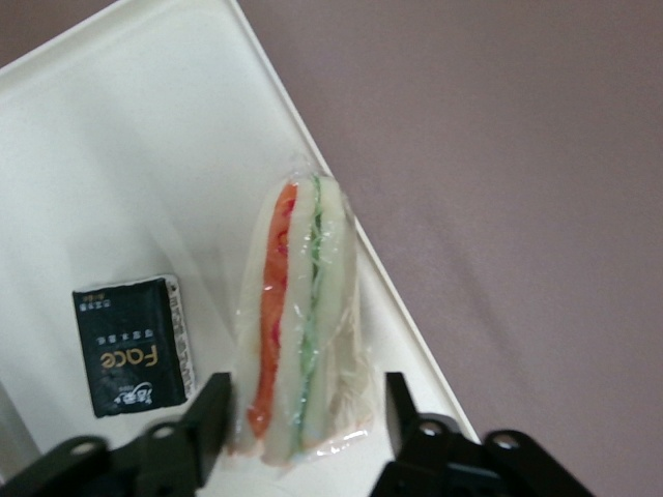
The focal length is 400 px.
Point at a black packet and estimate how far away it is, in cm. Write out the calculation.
Location: (130, 347)
Opposite edges: (123, 284), (146, 411)
Apparent span = sqrt((146 - 123)^2 + (411 - 284)^2) = 129 px
Physical span ≈ 7.2 cm
Distance from the camera = focal length * physical span / apparent span = 400 * 7.2 / 129 = 22.3 cm
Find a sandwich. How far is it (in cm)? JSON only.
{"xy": [301, 322], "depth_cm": 17.2}
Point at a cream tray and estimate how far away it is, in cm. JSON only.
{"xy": [136, 176], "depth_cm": 24.8}
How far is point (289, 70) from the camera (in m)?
0.247
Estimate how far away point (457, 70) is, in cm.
24.5
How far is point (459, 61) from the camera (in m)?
0.245
